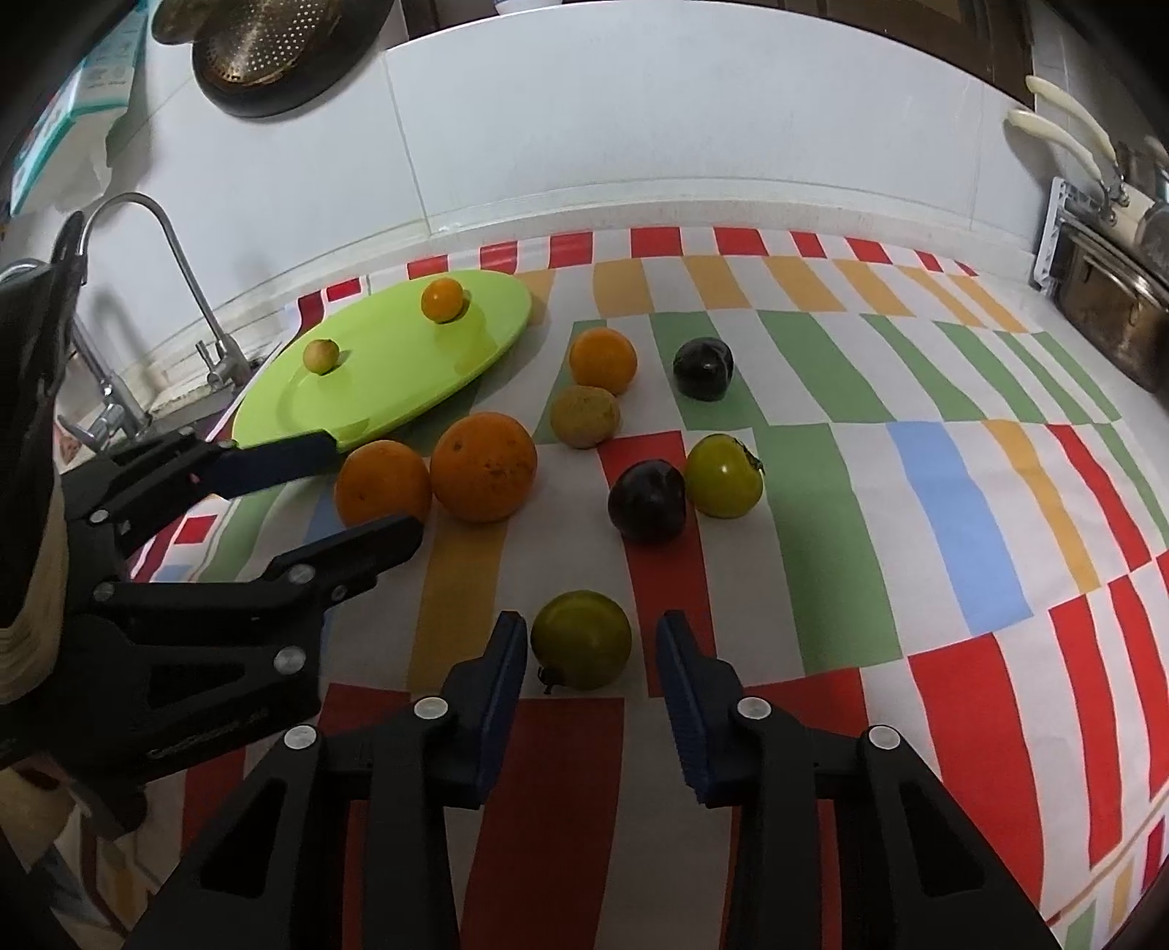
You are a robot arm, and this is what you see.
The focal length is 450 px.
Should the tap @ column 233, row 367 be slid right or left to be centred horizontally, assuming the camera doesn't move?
Right.

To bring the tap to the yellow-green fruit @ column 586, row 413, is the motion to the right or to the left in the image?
Right.

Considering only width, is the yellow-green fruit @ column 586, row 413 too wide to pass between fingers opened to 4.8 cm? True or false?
False.

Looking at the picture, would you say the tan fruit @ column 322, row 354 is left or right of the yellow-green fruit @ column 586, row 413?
Left.

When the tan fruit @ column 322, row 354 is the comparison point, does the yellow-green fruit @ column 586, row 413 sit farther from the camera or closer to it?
Closer.

